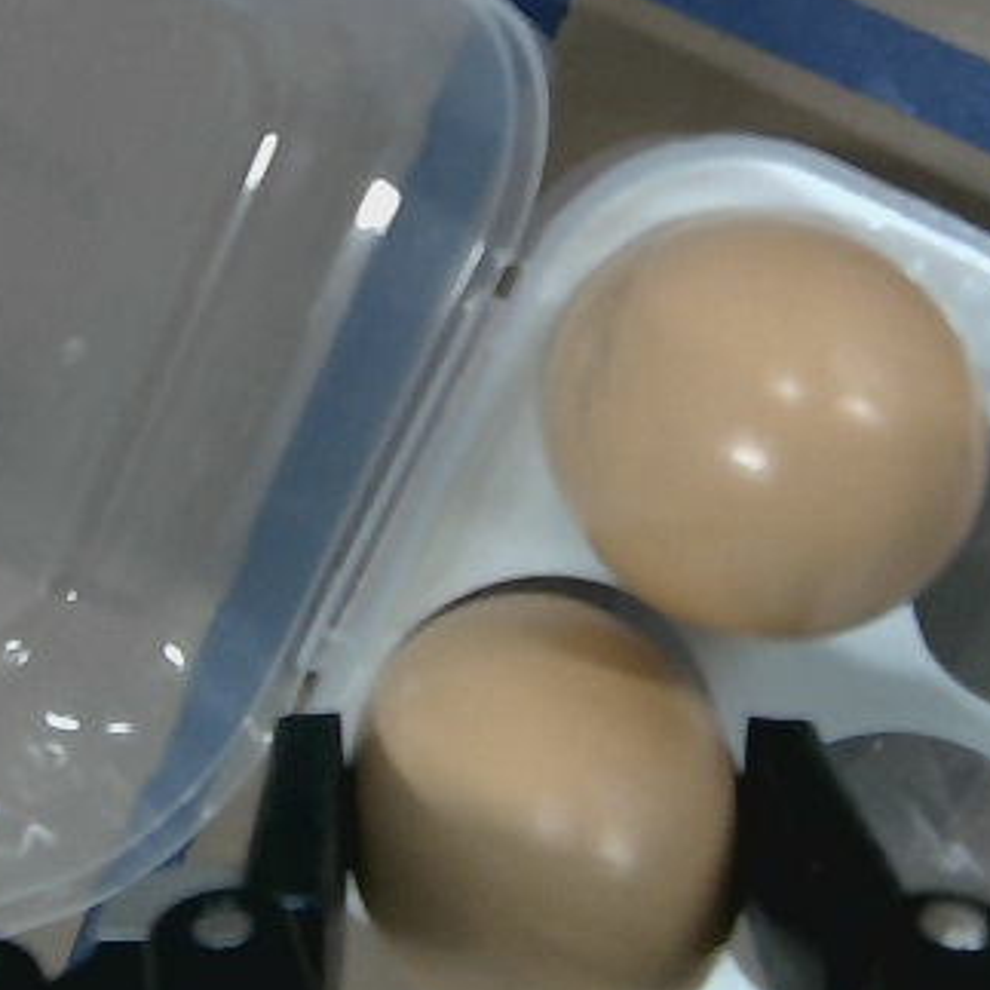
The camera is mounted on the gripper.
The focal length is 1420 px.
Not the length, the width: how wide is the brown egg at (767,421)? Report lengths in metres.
0.040
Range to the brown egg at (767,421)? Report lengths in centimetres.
12.1
